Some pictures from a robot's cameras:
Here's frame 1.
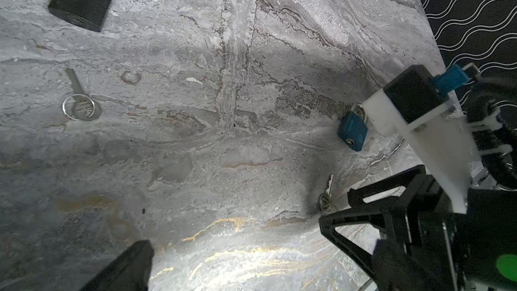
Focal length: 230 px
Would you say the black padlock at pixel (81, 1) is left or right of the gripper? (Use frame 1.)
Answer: left
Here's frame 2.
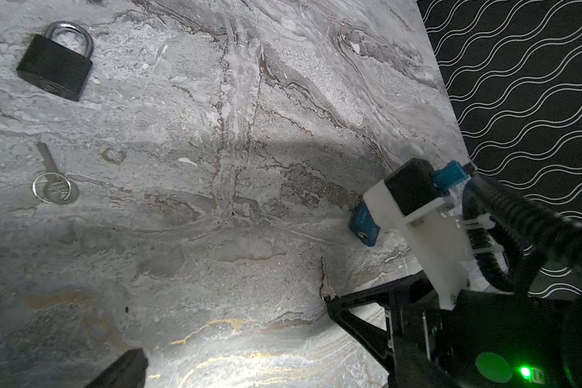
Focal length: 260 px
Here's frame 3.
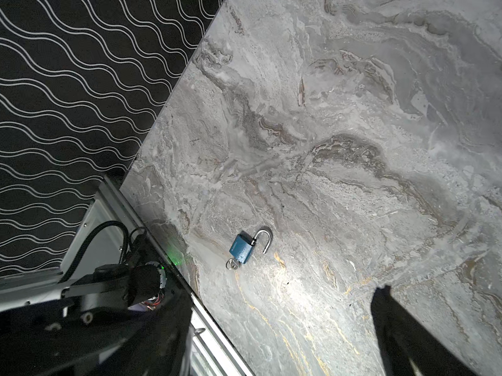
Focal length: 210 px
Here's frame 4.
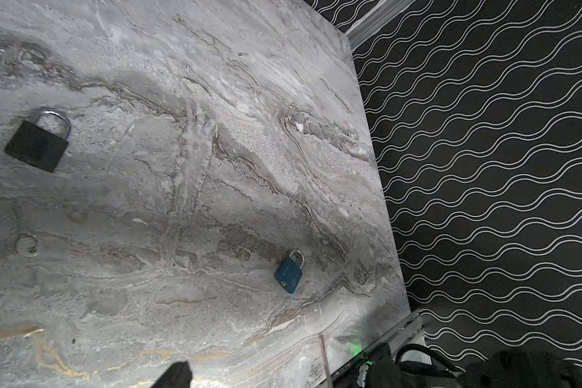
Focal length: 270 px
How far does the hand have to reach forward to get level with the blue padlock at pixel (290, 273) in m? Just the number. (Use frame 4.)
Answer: 0.252
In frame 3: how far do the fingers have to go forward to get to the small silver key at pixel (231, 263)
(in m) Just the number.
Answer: 0.226
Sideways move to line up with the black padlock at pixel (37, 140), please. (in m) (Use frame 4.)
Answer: left by 0.199
